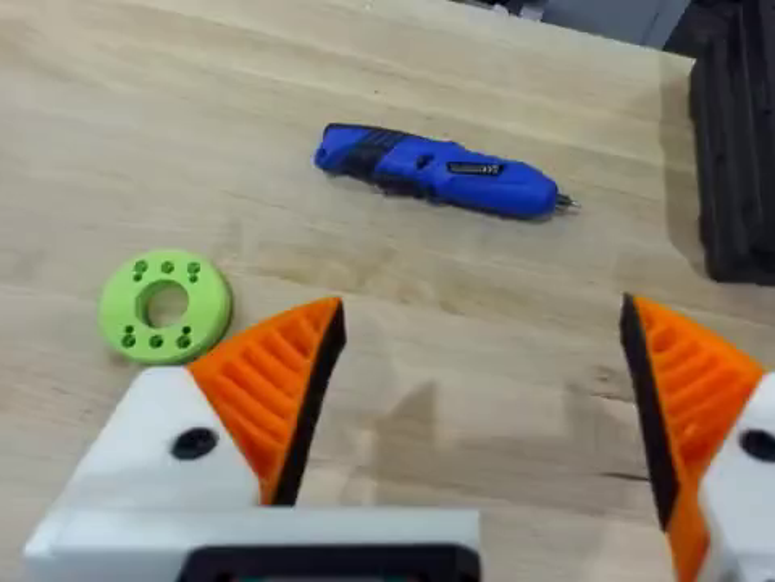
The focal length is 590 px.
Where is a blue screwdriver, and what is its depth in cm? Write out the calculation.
Location: (417, 167)
Opposite edges: (320, 146), (571, 198)
Size in pixels = √((571 - 320)² + (198 - 146)²) = 256 px
Actual size ≈ 22.1 cm
Distance from the camera = focal length × actual size / size in pixels = 590 × 22.1 / 256 = 50.9 cm
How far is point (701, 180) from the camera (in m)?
0.55
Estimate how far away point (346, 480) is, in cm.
44.5
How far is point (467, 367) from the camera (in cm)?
48.3
